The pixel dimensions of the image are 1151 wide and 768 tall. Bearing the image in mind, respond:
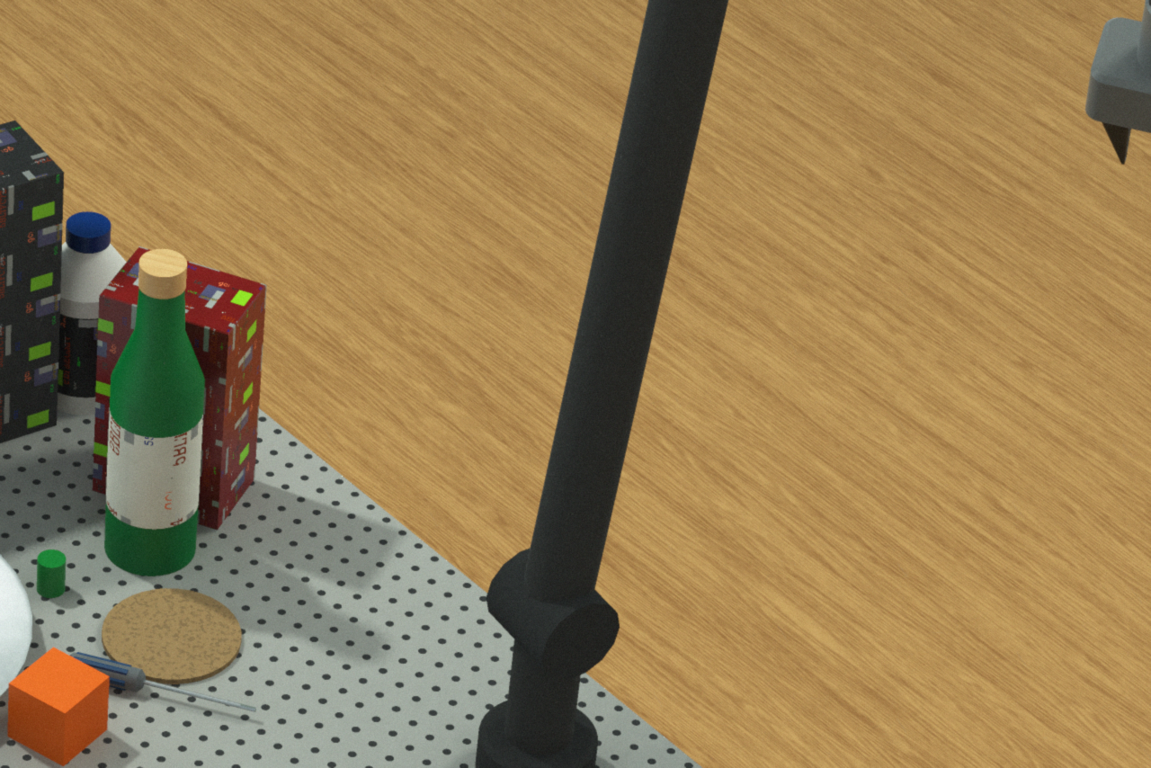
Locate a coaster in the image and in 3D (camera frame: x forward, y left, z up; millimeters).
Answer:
(172, 635), at (2948, 258, -161)

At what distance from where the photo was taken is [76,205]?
4817mm

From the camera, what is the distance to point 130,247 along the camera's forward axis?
4.77m

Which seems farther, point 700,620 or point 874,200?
point 874,200

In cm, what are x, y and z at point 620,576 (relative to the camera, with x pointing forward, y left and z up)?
(441.7, -4.4, -18.4)

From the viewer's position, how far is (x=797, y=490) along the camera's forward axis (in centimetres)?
454.7

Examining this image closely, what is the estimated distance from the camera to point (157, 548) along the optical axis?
9.792 feet

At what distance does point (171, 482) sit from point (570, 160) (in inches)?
80.72

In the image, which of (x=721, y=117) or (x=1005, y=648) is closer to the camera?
(x=1005, y=648)

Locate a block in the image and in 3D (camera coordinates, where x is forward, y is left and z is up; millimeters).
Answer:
[57,706], at (2825, 317, -198)

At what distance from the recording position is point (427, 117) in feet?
16.43

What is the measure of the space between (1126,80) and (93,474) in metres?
0.74

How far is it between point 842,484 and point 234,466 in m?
1.60

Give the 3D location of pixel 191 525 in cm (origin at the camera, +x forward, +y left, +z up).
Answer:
(299.4, 24.9, -9.2)

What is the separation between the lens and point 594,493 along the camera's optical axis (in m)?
2.73

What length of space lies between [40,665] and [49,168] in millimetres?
341

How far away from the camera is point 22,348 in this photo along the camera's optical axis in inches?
120.24

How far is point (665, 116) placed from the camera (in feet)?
8.47

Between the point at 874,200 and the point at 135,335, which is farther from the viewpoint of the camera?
the point at 874,200
